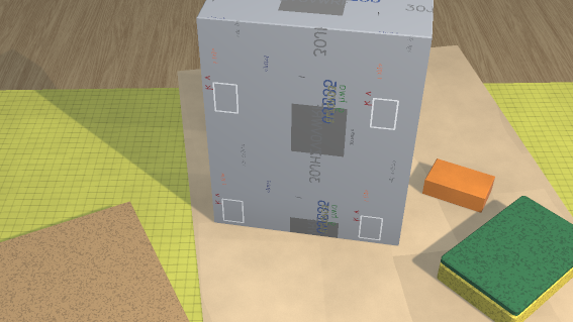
- the sponge at (516, 261) depth (meters): 0.547
- nearer of point (375, 166) and the block at (458, 185): point (375, 166)
- camera range to the box at (312, 104) (meters): 0.516
- measured depth of point (437, 124) (meters): 0.723
- viewer distance to point (79, 16) (meters): 2.624
- deeper object, point (198, 99) vs point (237, 220): point (198, 99)
- 3D distance between the block at (458, 185) and the sponge at (516, 261) (meters): 0.100
